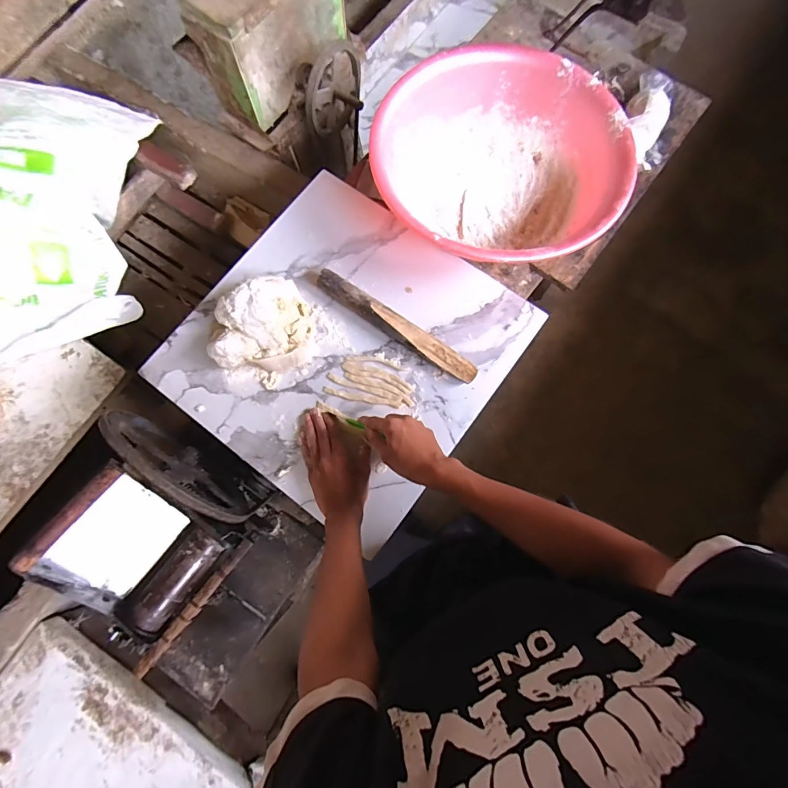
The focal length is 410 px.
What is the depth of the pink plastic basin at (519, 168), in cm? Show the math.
Endpoints: (367, 154), (636, 154)
Physical span ≈ 46.4 cm
Apparent span = 636 − 367 = 269 px
Distance from the camera = focal length × physical span ÷ apparent span = 410 × 46.4 ÷ 269 = 70.7 cm
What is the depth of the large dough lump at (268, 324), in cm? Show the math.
Endpoints: (216, 322), (314, 322)
Physical span ≈ 15.9 cm
Apparent span = 314 − 216 = 98 px
Distance from the camera = focal length × physical span ÷ apparent span = 410 × 15.9 ÷ 98 = 66.5 cm
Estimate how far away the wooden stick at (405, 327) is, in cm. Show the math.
Endpoints: (316, 273), (474, 379)
Physical span ≈ 31.4 cm
Apparent span = √((474 − 316)² + (379 − 273)²) = 190 px
Distance from the camera = focal length × physical span ÷ apparent span = 410 × 31.4 ÷ 190 = 67.8 cm
